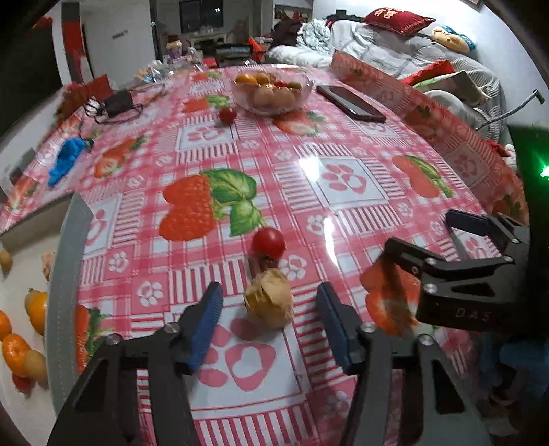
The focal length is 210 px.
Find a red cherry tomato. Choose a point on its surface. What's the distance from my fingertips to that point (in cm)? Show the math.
Where the fingertips would meet: at (268, 289), depth ≈ 13.1 cm
Red cherry tomato: at (267, 242), depth ≈ 12.3 cm
Forward = object depth − fingertip depth = 12.3 − 13.1 = -0.8 cm
Right of the fingertips ≈ -0.1 cm
Down from the fingertips ≈ -3.0 cm
Straight-line distance = √(forward² + right² + down²) = √((-0.8)² + (-0.1)² + (-3.0)²) = 3.1 cm
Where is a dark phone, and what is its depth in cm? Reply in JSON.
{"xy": [343, 98], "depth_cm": 31.2}
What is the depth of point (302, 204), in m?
0.17
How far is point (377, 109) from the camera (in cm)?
32.0
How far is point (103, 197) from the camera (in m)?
0.17
